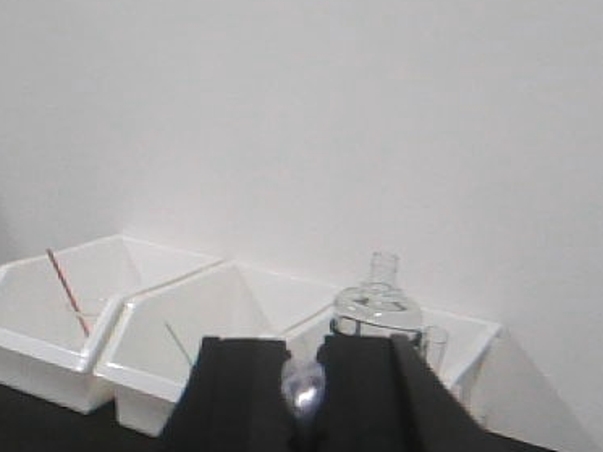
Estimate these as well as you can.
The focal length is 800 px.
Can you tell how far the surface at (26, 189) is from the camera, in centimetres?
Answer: 106.0 cm
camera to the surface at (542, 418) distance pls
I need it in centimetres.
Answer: 79.6 cm
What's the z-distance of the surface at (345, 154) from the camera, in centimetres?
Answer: 84.6 cm
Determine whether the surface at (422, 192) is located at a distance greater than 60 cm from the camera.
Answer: yes
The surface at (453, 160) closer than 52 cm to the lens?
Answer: no
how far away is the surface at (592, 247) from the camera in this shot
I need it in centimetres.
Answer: 74.9 cm
